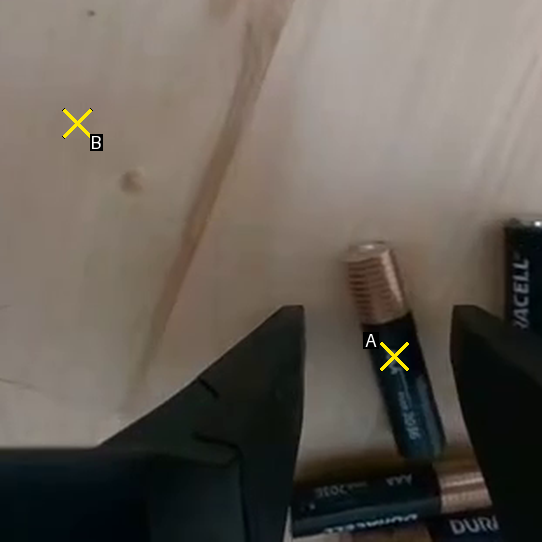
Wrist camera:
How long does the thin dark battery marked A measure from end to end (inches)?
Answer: about 1.8 in
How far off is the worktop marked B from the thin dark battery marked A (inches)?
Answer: about 2.7 in
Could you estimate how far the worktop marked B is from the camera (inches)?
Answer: about 3.7 in
